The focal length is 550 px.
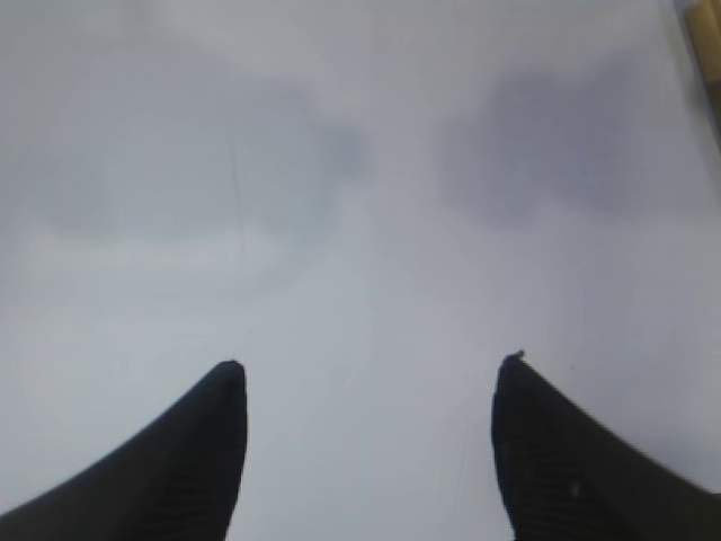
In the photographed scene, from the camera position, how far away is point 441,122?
0.746 ft

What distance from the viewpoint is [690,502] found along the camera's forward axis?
0.069 meters

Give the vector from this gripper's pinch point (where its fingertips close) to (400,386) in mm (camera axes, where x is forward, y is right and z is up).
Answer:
(122, 15, -27)

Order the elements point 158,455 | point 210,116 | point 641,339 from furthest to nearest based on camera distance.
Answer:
1. point 641,339
2. point 210,116
3. point 158,455

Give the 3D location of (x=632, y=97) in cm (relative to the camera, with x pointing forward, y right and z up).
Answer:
(23.0, 11.2, 6.4)

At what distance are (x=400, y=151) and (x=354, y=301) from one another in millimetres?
66

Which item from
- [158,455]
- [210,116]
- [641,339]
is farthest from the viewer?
[641,339]

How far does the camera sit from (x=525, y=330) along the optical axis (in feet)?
0.795

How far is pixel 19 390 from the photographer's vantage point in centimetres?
23.4

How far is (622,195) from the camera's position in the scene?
23.6cm

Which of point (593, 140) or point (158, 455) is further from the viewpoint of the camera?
point (593, 140)

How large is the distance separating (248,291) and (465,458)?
122 mm

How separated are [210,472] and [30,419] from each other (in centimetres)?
18.5

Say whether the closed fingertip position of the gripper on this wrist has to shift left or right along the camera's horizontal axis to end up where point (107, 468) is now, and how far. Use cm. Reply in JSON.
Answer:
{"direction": "left", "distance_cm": 3.7}

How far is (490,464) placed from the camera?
25.0cm

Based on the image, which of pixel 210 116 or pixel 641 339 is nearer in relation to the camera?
pixel 210 116

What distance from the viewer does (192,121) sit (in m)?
0.222

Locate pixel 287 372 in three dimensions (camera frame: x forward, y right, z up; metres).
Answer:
(0.239, -0.031, -0.052)

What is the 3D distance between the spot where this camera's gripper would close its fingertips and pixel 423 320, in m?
0.121

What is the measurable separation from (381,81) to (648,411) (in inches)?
7.36

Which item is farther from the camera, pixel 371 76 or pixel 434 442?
pixel 434 442

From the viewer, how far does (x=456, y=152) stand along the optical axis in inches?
9.04

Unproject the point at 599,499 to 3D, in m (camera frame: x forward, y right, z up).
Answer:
(0.072, 0.031, -0.032)

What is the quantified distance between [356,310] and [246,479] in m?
0.090

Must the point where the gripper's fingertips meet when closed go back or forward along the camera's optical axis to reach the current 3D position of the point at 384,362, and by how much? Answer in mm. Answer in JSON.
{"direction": "forward", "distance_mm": 120}

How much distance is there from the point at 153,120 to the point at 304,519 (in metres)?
0.183

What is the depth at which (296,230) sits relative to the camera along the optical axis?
0.757 ft
